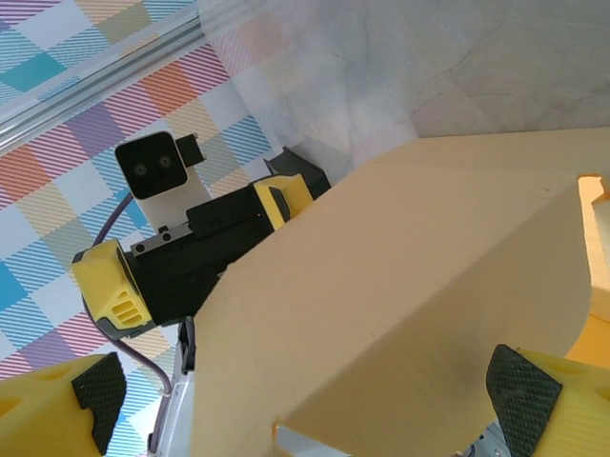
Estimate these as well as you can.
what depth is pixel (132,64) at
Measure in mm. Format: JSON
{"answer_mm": 749}

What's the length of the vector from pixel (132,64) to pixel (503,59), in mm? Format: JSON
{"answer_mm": 780}

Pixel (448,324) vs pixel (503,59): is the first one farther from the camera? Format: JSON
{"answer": false}

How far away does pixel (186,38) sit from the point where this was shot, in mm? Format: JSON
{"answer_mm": 763}

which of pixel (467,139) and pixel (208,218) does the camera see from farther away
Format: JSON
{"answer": "pixel (208,218)"}

